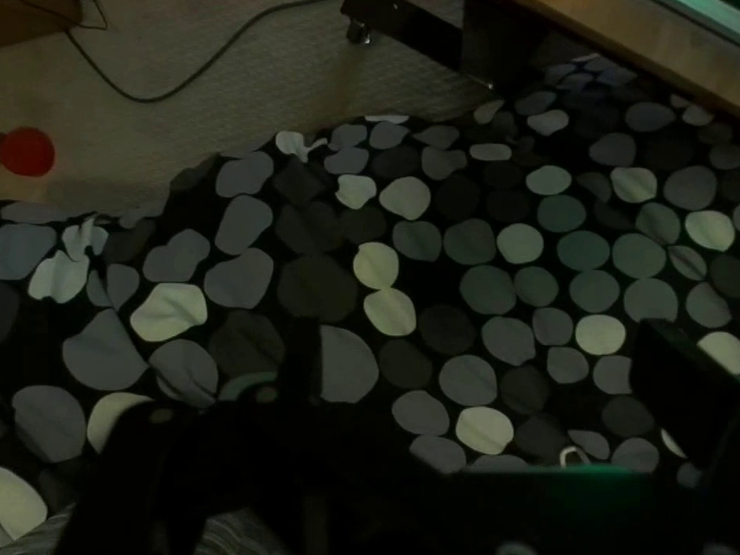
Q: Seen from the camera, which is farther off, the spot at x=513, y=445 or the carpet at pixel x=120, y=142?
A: The carpet at pixel x=120, y=142 is the more distant one.
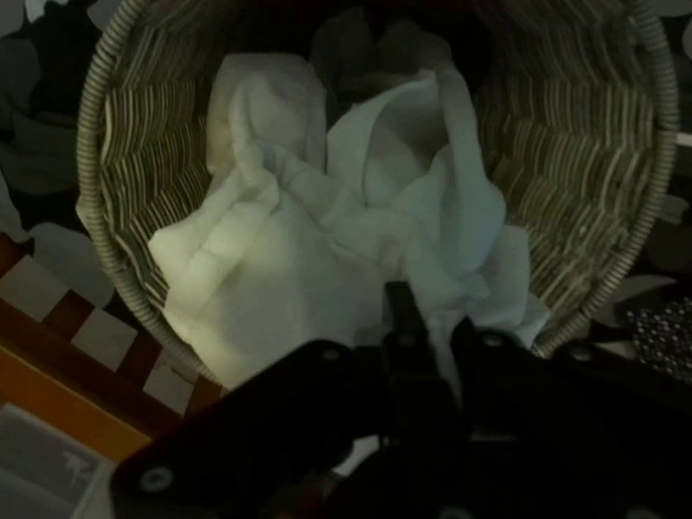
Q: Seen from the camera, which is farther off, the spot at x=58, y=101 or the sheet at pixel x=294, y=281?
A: The spot at x=58, y=101 is the more distant one.
